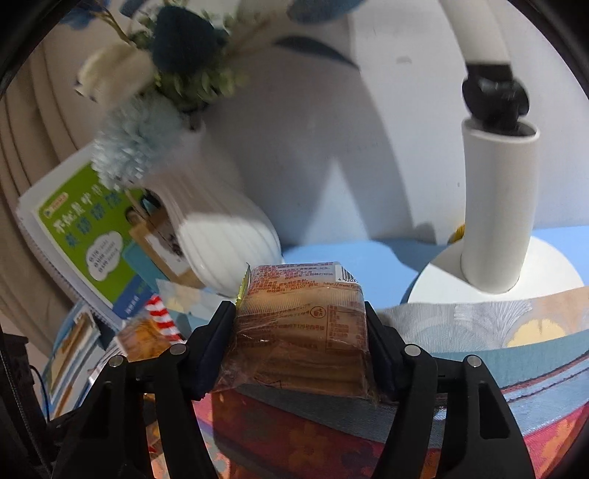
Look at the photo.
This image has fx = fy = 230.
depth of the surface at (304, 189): 208 mm
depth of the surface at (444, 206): 159 mm
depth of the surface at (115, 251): 267 mm
